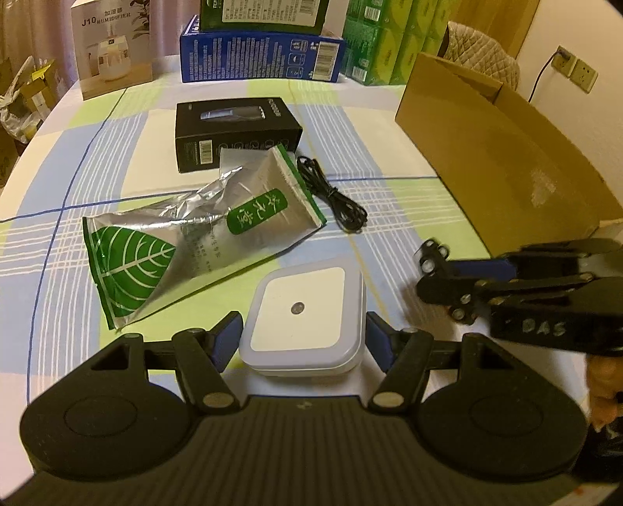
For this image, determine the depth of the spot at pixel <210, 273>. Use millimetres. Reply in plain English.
The distance from the camera to the spot at pixel <210, 273> is 201 millimetres.
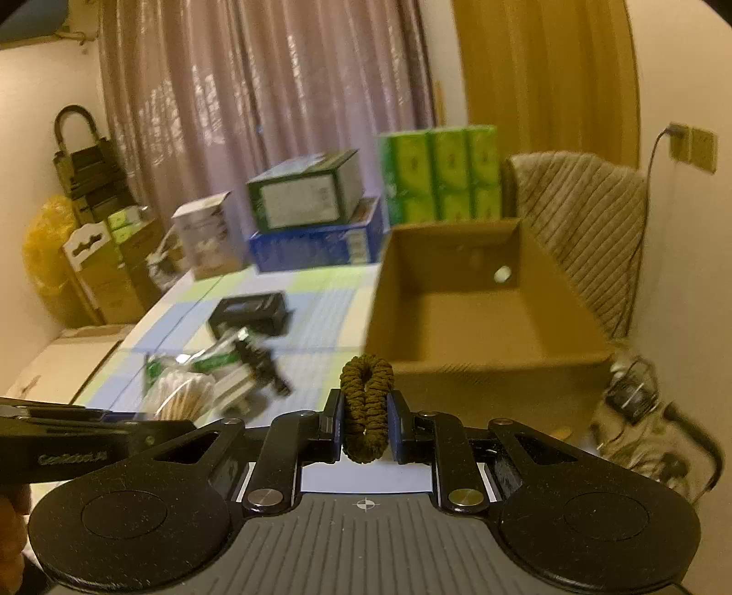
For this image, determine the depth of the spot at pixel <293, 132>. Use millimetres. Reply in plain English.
The distance from the camera to the spot at pixel <293, 132> is 1496 millimetres.
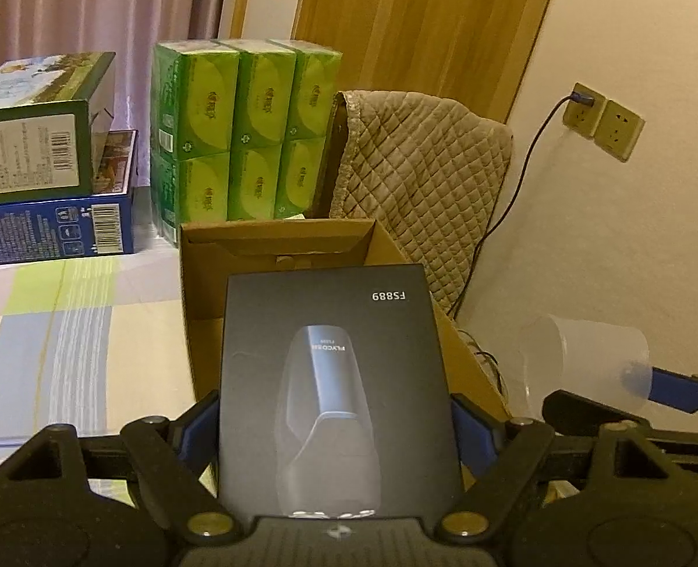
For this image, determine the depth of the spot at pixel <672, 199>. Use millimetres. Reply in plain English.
The distance from the camera to the spot at pixel <672, 199> is 562 millimetres.
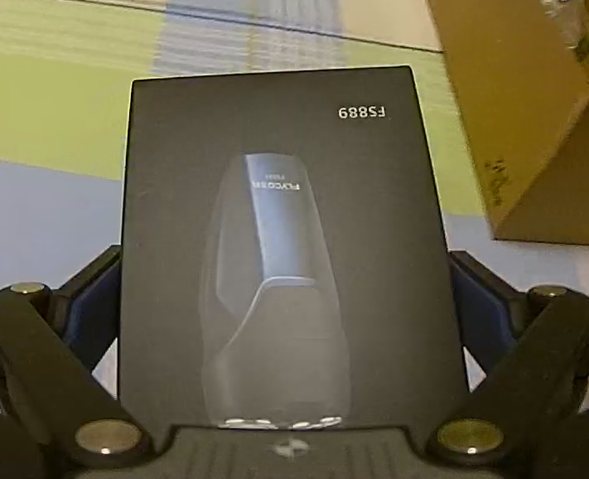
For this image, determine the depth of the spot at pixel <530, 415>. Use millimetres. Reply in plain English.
The distance from the camera to the spot at pixel <530, 415> is 70 millimetres.
